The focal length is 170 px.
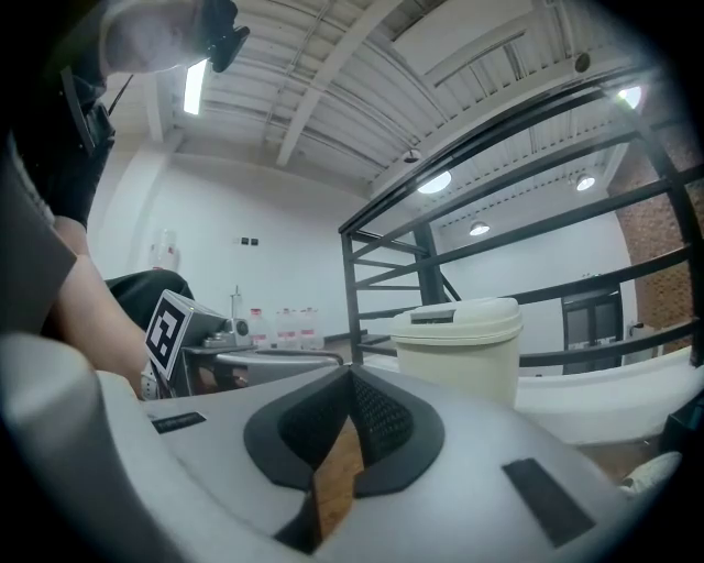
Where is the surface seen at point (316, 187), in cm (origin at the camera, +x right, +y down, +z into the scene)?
(-67.1, -176.4, 294.7)

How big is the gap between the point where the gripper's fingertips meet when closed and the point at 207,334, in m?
0.14

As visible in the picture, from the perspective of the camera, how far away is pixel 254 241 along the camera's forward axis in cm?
220.6

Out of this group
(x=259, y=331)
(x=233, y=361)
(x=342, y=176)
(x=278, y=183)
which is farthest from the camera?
(x=342, y=176)

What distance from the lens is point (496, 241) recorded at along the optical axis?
441 mm

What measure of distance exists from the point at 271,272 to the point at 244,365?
239.3cm

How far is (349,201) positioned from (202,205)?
8.700 ft

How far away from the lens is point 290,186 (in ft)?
8.73

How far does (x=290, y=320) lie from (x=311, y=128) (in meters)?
3.07

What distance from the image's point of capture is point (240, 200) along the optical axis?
215.6 cm

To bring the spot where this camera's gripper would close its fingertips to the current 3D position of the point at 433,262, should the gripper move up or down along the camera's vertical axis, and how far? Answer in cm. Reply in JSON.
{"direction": "up", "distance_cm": 12.1}

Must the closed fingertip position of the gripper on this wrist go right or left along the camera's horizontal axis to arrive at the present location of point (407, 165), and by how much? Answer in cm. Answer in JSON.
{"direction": "right", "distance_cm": 110.5}

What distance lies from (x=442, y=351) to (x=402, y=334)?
0.08 meters

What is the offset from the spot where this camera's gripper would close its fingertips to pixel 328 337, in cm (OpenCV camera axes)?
(-35.4, 87.3, 245.0)

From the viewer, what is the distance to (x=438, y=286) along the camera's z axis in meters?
1.63

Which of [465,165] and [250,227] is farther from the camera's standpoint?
[465,165]

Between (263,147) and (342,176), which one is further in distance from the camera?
(342,176)

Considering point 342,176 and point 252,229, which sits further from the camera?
point 342,176

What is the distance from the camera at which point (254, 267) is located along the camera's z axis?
2146 millimetres

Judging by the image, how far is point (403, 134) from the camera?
2.36 m

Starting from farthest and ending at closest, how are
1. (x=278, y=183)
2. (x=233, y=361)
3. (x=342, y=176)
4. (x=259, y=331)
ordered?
(x=342, y=176) → (x=278, y=183) → (x=259, y=331) → (x=233, y=361)

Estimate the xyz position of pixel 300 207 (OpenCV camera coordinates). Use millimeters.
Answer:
(-874, -1248, 2709)

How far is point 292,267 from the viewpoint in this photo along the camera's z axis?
2441 mm

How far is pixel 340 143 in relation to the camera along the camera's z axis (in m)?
2.54

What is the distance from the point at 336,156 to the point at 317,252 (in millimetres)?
1959

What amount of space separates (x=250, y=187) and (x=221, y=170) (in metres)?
0.59

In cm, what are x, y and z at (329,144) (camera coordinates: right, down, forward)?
(-38.2, -237.6, 246.9)
